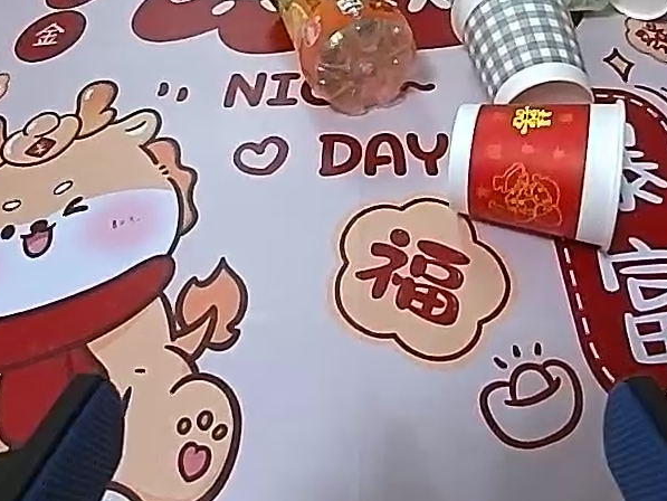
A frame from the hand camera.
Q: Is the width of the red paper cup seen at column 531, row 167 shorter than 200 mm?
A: Yes.
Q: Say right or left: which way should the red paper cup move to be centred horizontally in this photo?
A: Left.
